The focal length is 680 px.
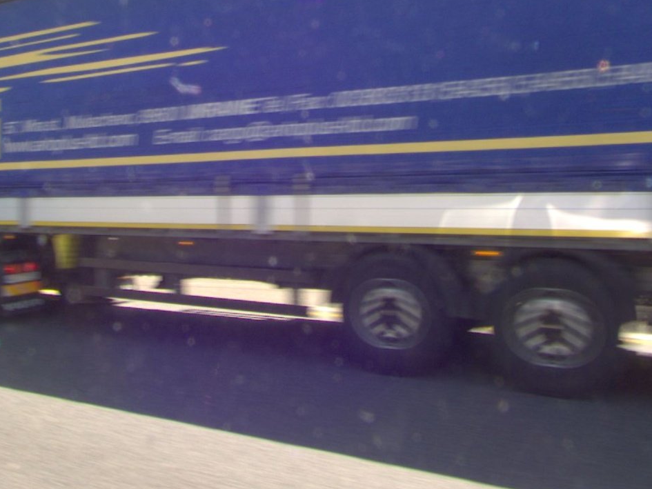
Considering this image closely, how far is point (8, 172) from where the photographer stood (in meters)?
7.87

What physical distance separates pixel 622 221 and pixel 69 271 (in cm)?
647

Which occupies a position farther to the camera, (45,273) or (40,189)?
(45,273)

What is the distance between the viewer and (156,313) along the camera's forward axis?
9.12 meters

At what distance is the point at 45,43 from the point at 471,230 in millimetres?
5311

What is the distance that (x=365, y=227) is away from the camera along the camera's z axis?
593 centimetres

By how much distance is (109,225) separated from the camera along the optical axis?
7204 mm

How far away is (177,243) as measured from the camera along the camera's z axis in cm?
744

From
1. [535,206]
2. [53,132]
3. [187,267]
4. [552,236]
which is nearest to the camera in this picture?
[552,236]

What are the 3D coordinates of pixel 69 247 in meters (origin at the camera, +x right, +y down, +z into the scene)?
(-3.37, 0.04, 8.60)

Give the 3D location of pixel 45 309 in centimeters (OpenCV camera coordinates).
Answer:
(-347, 78, 813)

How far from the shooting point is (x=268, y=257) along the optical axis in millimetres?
6976

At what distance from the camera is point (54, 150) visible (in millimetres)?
7548

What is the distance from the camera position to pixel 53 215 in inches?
299

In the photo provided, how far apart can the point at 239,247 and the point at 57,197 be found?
2.30 metres

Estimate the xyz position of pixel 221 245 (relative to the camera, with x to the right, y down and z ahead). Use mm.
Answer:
(-1057, 10, 6690)

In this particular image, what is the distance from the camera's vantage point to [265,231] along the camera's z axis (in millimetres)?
6361

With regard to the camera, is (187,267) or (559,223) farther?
(187,267)

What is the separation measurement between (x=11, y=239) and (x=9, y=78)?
2174 mm

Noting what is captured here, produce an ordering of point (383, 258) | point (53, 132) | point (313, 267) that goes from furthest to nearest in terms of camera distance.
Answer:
point (53, 132) → point (313, 267) → point (383, 258)

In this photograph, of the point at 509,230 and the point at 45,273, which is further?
the point at 45,273

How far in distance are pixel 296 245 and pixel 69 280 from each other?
3.60 m

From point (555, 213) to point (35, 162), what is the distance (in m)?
5.69
